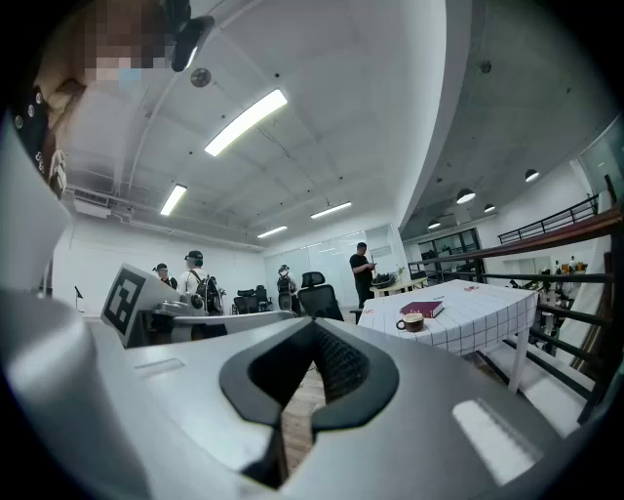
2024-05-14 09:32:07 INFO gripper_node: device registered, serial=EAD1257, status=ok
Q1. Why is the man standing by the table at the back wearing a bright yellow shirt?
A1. His shirt isn't yellow, it's black.

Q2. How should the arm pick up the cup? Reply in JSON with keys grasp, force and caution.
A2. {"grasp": "by the handle or around the body", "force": "gentle", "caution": "keep it upright in case there's liquid inside"}

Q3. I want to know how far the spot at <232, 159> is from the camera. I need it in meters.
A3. I'd estimate 2.71 m.

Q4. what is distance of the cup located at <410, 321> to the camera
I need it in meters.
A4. It's 0.56 m away.

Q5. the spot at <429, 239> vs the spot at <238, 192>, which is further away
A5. The spot at <429, 239> is further away.

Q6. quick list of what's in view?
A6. Gripper, checked tablecloth, table, book, cup, office chairs, people, railing, ceiling lights

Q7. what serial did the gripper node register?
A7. The gripper node registered serial EAD1257.

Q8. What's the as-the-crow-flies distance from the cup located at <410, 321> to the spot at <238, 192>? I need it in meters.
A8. They're about 4.58 m apart.

